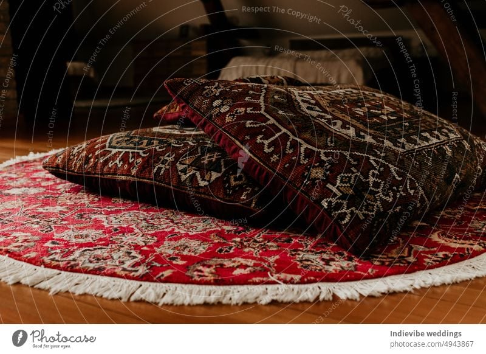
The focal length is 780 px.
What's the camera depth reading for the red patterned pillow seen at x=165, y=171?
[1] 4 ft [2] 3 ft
[1] 4 ft
